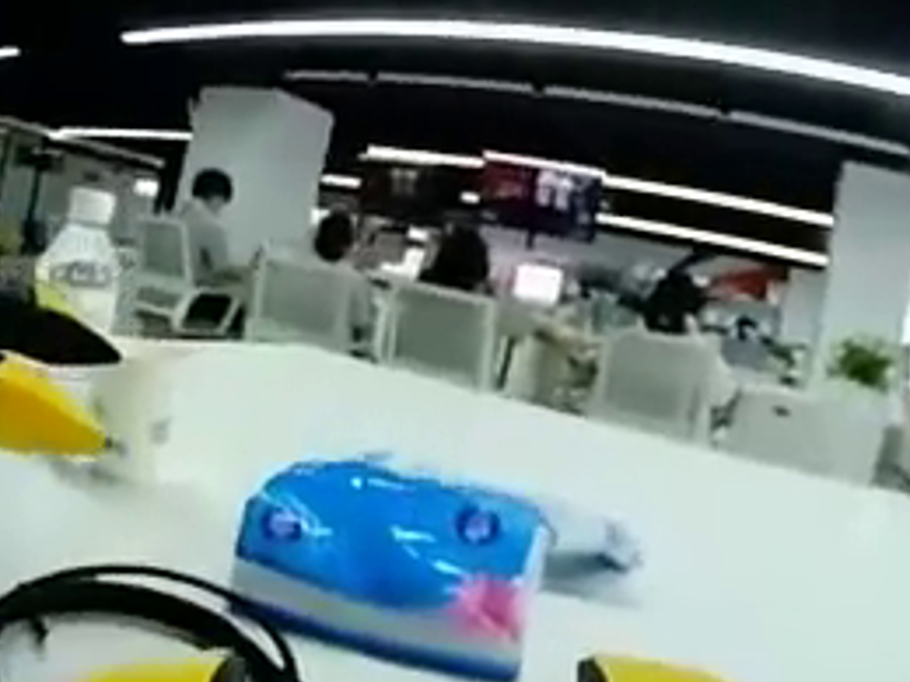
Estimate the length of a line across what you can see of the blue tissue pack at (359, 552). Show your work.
Real size: about 13.3 cm
Edge pixels: (242, 521), (529, 597)
Apparent size = sqrt((529 - 242)^2 + (597 - 521)^2) = 297 px
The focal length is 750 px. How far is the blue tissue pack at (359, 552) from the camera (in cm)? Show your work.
Depth = focal length * real size / apparent size = 750 * 13.3 / 297 = 33.6 cm
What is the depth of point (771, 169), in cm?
450.4
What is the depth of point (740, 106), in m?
4.301
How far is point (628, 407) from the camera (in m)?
2.810
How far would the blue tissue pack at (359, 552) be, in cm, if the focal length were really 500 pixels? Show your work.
Depth = focal length * real size / apparent size = 500 * 13.3 / 297 = 22.4 cm
